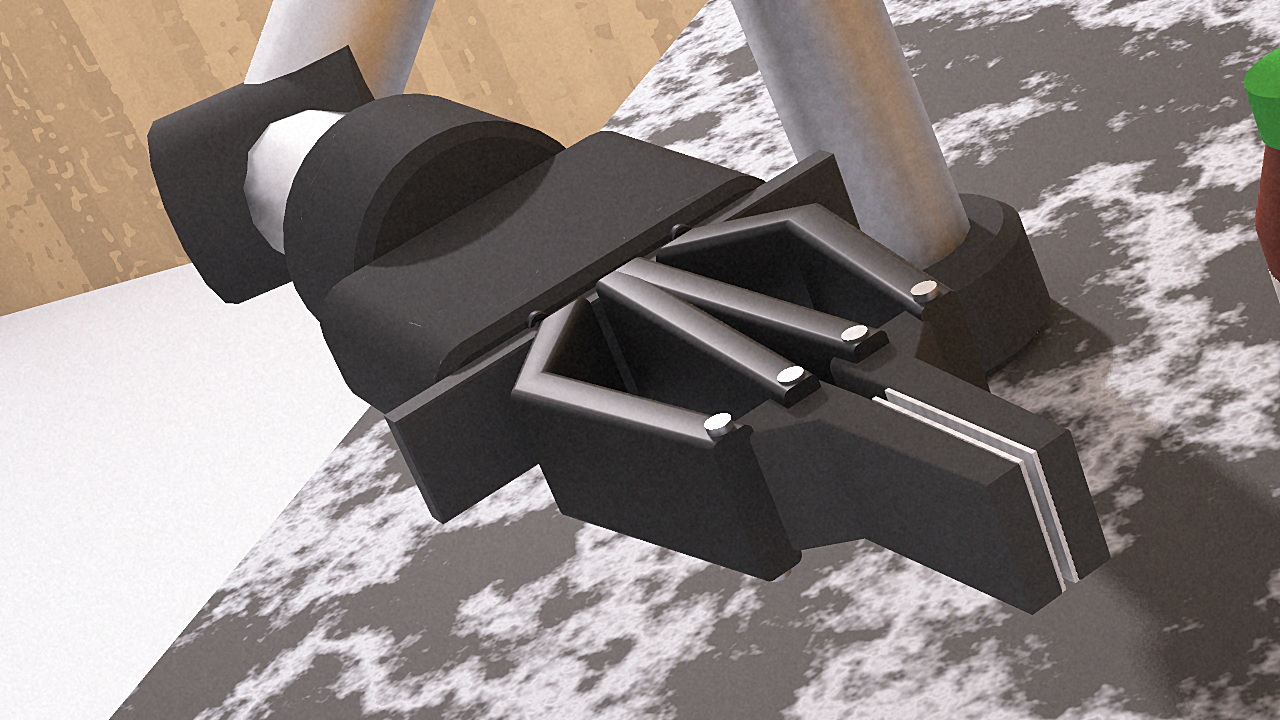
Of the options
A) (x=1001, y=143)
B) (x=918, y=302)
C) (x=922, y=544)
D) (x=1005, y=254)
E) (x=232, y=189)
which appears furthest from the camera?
(x=1001, y=143)

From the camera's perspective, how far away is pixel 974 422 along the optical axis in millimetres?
350

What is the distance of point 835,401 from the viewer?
0.370 metres

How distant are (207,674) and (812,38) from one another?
0.266m

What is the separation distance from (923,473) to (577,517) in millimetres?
90

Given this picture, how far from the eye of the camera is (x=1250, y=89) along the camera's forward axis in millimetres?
496

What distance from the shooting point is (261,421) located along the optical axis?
9.631 ft

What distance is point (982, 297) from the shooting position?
0.654 m

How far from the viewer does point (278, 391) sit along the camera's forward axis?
3000mm

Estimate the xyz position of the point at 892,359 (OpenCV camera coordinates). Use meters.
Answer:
(0.041, 0.000, 0.375)

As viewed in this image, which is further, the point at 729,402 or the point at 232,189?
the point at 232,189

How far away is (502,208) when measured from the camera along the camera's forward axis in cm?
48.4

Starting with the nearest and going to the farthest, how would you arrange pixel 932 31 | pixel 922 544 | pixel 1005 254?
pixel 922 544 < pixel 1005 254 < pixel 932 31

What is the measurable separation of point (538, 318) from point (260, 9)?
299.1 centimetres

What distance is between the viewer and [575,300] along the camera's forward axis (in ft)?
1.424

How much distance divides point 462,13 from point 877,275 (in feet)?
9.540

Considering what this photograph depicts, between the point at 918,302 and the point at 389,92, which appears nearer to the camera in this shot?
the point at 918,302

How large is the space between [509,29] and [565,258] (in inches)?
111.67

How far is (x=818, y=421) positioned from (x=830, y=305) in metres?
0.064

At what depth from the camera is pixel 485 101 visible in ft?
10.887

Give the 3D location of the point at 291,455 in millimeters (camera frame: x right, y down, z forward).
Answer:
(-423, 116, 2803)

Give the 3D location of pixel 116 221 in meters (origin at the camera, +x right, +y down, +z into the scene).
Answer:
(-0.819, -0.217, 3.612)

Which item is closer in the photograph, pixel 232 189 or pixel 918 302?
pixel 918 302
